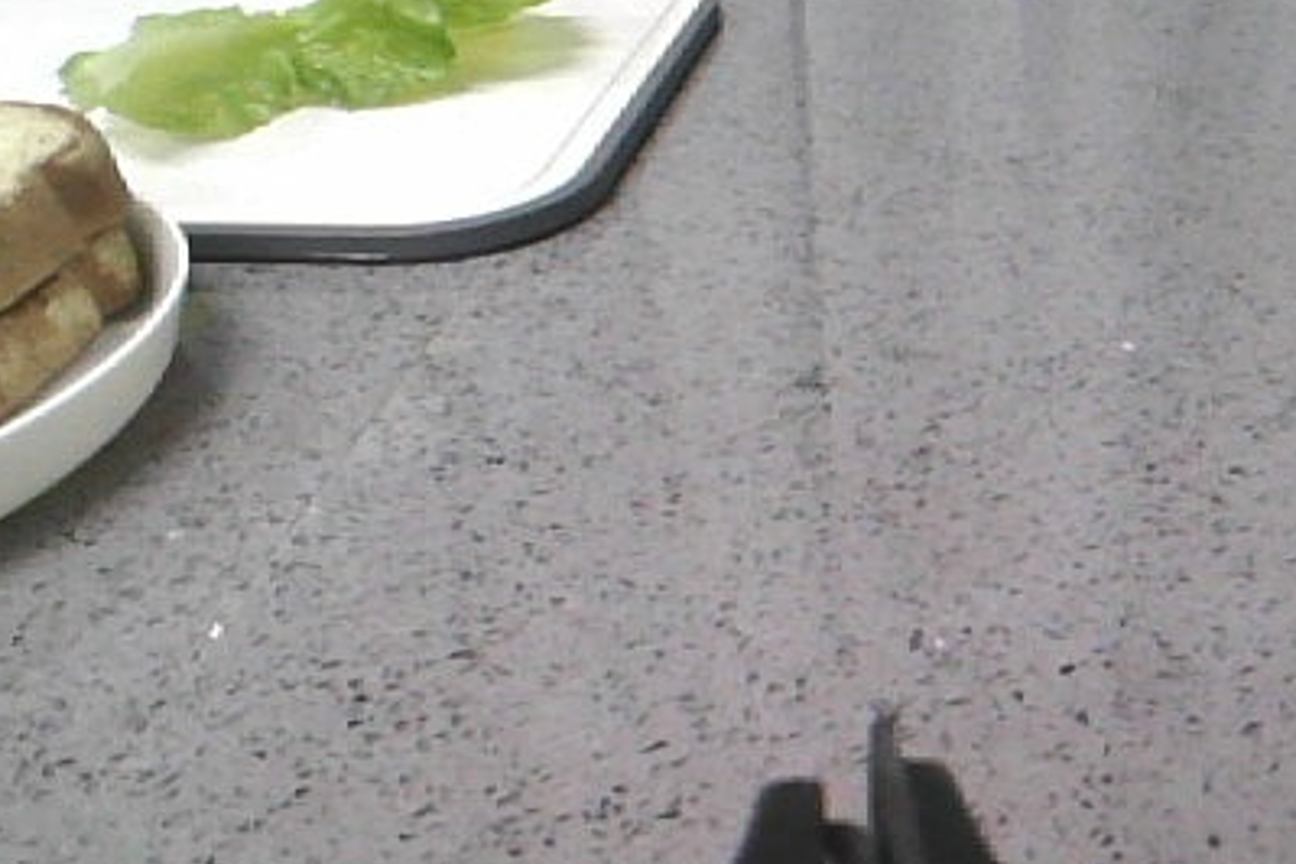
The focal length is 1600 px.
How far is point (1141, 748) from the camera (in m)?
0.224
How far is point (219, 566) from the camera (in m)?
0.272
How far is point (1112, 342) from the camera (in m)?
0.332
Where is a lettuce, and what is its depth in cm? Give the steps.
Pixel: (203, 73)
Edges: (73, 98), (544, 1)
Span in pixels = √((544 - 73)² + (98 - 1)²) = 481 px
Real span ≈ 13.8 cm
Depth = focal length × real span / span in pixels = 1600 × 13.8 / 481 = 45.9 cm
